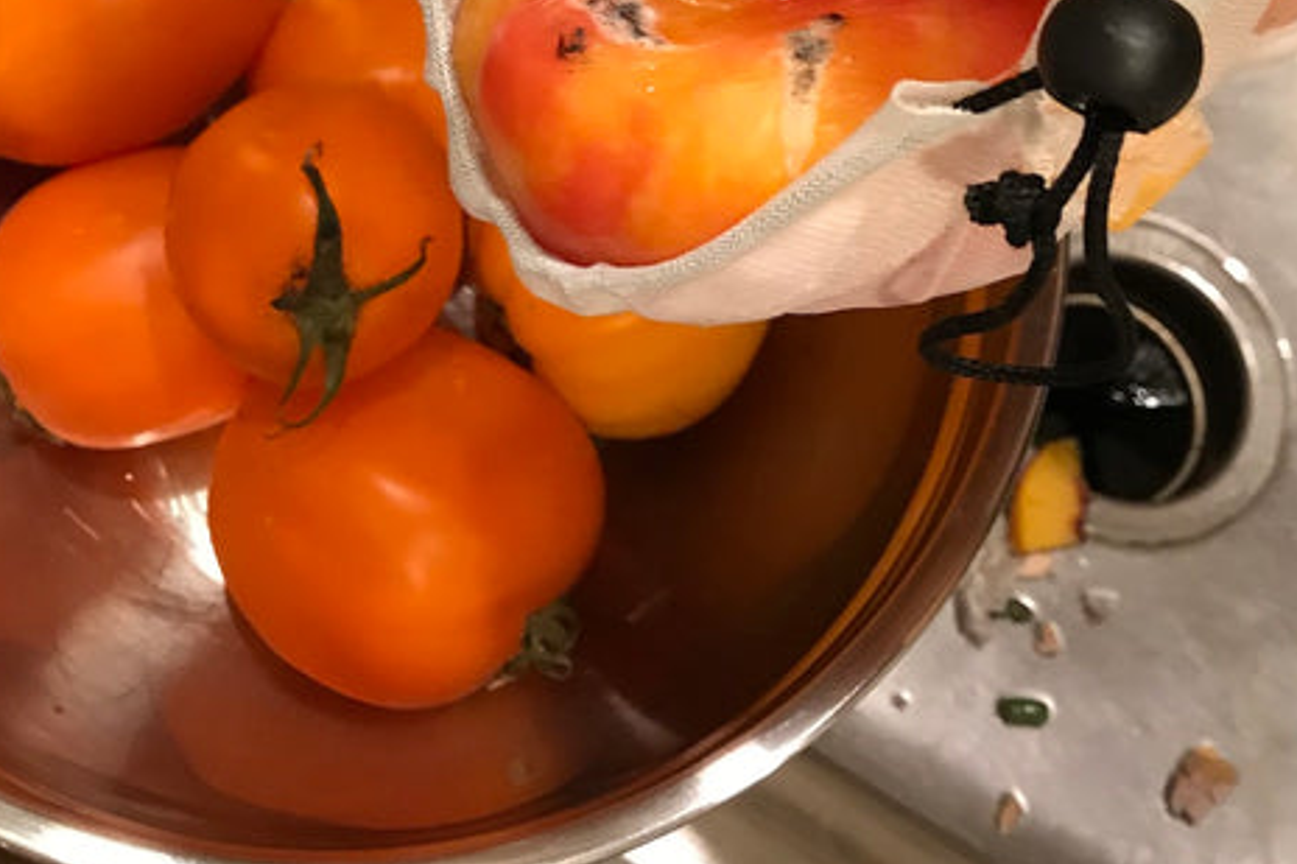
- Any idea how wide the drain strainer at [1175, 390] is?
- 10.7 cm
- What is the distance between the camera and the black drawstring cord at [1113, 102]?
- 41.5 cm
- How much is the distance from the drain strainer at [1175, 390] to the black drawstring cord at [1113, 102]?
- 44.0 cm
